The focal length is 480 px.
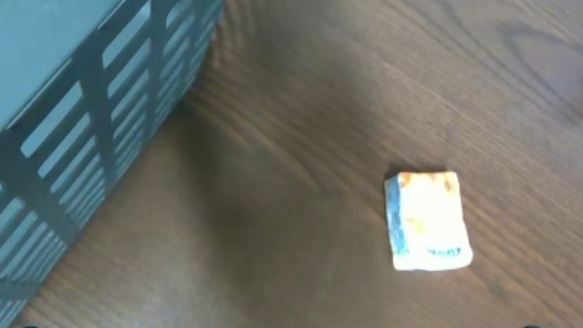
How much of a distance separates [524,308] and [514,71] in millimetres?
226

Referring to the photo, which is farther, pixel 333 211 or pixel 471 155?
pixel 471 155

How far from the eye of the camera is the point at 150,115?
0.908 feet

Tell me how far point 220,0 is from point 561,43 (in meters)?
0.398

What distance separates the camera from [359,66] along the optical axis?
435 mm

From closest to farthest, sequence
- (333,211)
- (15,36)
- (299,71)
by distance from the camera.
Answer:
(15,36), (333,211), (299,71)

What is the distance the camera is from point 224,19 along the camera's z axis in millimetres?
418

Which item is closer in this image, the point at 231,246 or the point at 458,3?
the point at 231,246

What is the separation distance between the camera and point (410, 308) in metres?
0.371

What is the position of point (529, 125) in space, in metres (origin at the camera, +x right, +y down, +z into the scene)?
(0.223, -0.036, 0.457)

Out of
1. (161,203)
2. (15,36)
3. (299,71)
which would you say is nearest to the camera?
(15,36)

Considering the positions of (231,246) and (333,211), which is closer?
(231,246)

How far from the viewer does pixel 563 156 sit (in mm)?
455

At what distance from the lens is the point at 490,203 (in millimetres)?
420

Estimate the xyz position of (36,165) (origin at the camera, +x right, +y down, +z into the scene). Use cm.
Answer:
(-8.2, 0.0, 15.0)

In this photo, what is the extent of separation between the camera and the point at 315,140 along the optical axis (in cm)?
40.0

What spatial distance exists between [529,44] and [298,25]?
9.44 inches

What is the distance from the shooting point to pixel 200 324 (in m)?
0.331

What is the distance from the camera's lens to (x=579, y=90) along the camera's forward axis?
487 mm

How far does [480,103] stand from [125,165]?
0.323 metres

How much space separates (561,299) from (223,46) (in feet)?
1.177

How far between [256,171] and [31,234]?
0.662ft

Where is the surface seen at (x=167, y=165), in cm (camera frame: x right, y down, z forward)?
(-9.5, 0.1, 36.3)
